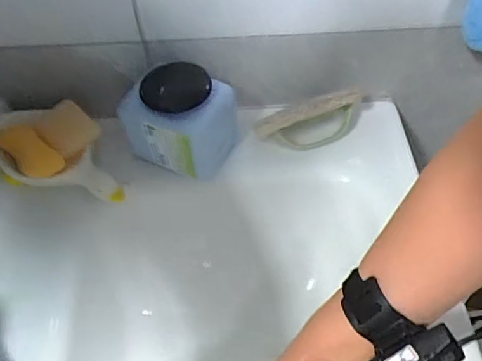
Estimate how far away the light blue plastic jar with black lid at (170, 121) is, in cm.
55.1
